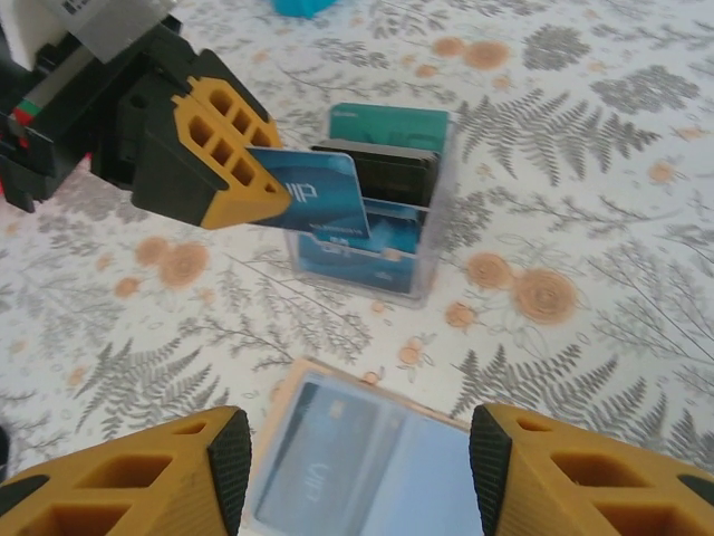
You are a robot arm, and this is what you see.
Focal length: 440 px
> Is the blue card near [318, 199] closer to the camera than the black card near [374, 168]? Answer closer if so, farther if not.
closer
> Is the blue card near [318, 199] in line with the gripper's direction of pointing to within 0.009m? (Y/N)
N
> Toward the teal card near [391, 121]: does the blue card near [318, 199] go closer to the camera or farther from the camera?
farther
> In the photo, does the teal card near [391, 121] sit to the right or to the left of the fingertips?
right
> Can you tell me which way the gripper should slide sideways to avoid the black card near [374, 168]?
left
